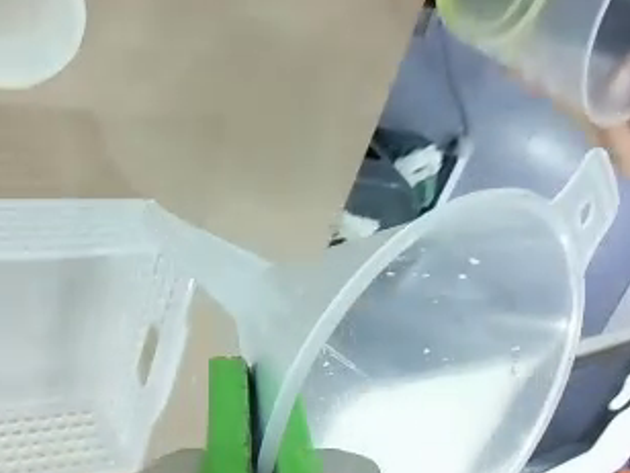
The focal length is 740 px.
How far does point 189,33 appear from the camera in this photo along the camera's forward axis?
0.440 meters

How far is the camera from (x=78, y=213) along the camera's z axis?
0.450 m

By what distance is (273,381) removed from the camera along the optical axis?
0.128 meters

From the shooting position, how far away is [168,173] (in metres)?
0.490

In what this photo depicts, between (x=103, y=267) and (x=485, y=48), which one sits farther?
(x=103, y=267)

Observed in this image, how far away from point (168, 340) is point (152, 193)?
0.331 feet

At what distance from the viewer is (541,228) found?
0.162m

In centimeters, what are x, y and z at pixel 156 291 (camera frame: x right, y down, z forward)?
(-10.8, 3.8, 49.6)

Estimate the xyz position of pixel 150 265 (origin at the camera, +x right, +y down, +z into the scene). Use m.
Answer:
(-0.114, 0.020, 0.504)

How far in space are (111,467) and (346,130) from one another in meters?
0.315

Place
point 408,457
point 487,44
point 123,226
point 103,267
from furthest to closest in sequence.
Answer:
1. point 103,267
2. point 123,226
3. point 487,44
4. point 408,457

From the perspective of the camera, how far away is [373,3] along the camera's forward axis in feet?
1.655

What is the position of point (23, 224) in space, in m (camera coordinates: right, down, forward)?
(-0.171, -0.007, 0.412)

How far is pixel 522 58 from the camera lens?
1.204 ft

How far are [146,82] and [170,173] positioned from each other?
0.071 meters

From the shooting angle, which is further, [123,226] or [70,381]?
[70,381]

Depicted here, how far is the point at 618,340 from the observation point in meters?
1.181

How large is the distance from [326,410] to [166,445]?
20.09 inches

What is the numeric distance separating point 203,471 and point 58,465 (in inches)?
18.14

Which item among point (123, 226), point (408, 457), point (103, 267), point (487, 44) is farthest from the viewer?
point (103, 267)

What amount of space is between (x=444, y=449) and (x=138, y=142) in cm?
34.0

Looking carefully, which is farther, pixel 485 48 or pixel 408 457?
pixel 485 48

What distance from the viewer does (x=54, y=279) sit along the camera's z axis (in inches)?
19.19
